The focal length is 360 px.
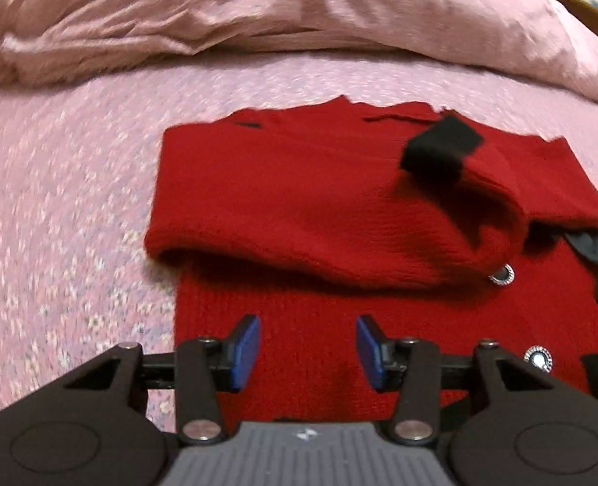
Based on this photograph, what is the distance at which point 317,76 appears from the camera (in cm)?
43.8

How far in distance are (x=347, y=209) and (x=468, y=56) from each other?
0.509 meters

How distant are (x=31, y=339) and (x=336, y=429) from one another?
0.205 m

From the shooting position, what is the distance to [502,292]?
0.218 m

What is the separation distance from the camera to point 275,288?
0.206m

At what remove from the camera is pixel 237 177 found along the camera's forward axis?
0.779 ft

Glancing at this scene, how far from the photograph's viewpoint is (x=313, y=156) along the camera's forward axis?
0.888 feet

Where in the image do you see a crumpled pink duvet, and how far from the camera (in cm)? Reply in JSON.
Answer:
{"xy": [260, 1], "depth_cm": 40.4}

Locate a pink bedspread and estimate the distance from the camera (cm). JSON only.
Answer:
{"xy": [45, 206], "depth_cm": 24.8}

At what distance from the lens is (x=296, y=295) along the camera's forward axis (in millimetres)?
205

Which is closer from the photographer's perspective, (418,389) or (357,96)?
(418,389)

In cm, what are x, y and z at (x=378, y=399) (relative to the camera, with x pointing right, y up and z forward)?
(4.0, -7.9, 16.7)

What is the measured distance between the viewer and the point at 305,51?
49.6cm

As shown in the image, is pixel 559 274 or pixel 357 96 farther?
pixel 357 96

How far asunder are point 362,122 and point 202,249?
0.232 m

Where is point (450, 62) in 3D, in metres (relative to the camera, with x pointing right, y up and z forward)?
(0.271, 0.324, 0.548)

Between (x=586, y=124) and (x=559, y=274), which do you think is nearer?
(x=559, y=274)

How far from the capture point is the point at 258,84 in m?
0.410

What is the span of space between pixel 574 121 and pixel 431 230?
55.5 cm
